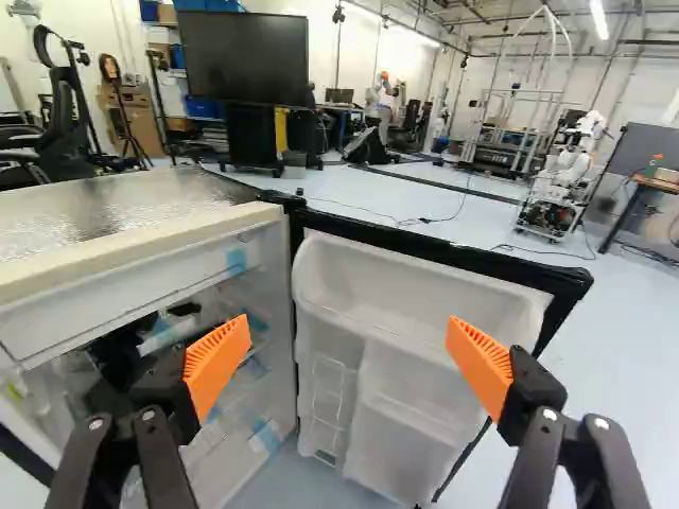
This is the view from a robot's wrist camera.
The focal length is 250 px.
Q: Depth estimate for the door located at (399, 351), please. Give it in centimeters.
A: It's about 43 cm away.
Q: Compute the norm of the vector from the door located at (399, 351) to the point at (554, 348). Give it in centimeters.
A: Just about 141 cm.
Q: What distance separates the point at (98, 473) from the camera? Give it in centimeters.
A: Approximately 8 cm.
